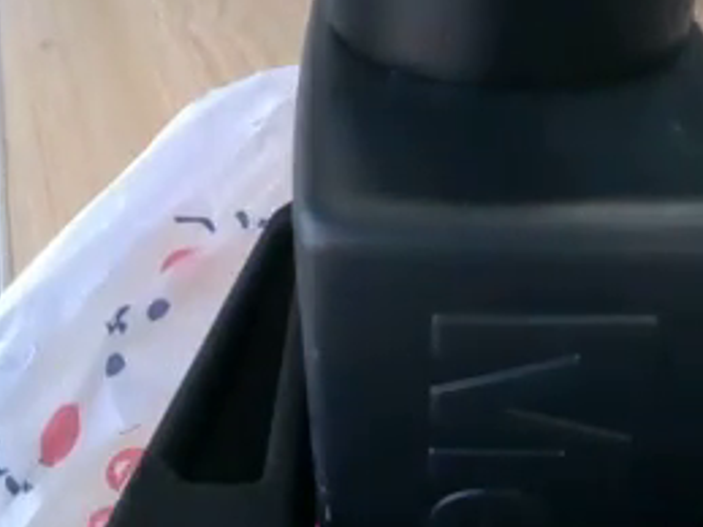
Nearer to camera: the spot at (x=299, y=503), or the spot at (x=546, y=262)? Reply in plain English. For the spot at (x=299, y=503) versus the spot at (x=546, y=262), closer to the camera is the spot at (x=546, y=262).
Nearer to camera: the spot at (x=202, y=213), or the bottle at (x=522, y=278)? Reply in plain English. For the spot at (x=202, y=213) versus the bottle at (x=522, y=278), closer to the camera is the bottle at (x=522, y=278).
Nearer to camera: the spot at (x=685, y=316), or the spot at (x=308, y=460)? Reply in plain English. For the spot at (x=685, y=316) versus the spot at (x=308, y=460), closer to the camera is the spot at (x=685, y=316).
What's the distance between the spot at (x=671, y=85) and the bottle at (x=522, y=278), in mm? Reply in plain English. From the spot at (x=671, y=85) to the bottle at (x=522, y=278) it is 21 mm.
